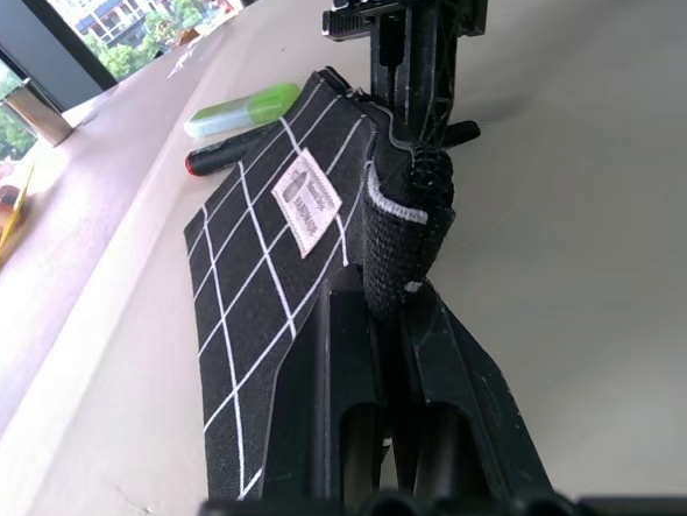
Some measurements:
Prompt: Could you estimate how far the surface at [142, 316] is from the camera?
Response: 9.7 inches

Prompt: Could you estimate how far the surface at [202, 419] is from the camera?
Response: 7.1 inches

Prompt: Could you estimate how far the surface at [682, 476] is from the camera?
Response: 3.9 inches

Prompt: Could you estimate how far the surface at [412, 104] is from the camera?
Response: 6.7 inches

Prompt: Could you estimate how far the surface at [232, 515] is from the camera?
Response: 2.0 inches

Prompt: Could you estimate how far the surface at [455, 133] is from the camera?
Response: 8.3 inches

